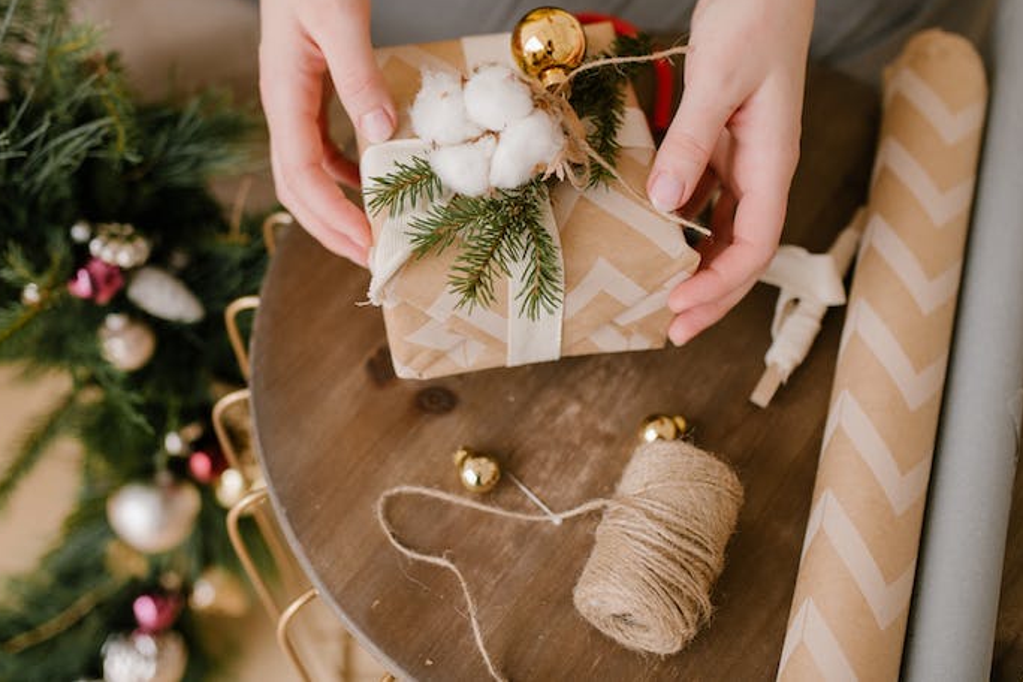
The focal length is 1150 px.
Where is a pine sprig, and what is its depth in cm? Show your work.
Position in the image: (495, 247)
Endpoints: (426, 214), (561, 277)
Size in pixels = sqrt((561 - 426)**2 + (277 - 214)**2) = 149 px
Real size ~ 6.2 cm
Depth = focal length * real size / size in pixels = 1150 * 6.2 / 149 = 47.9 cm
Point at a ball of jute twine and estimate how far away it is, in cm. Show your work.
Position in the image: (660, 548)
Endpoints: (625, 646), (697, 447)
Size in pixels = sqrt((697 - 625)**2 + (646 - 447)**2) = 212 px
Real size ~ 9.1 cm
Depth = focal length * real size / size in pixels = 1150 * 9.1 / 212 = 49.4 cm
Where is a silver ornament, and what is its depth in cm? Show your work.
Position in the image: (154, 515)
Endpoints: (108, 519), (199, 509)
Size in pixels = sqrt((199 - 108)**2 + (519 - 509)**2) = 92 px
Real size ~ 6.1 cm
Depth = focal length * real size / size in pixels = 1150 * 6.1 / 92 = 76.2 cm
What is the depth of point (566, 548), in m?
0.526
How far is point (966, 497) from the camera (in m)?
0.518
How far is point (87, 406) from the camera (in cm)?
79.8
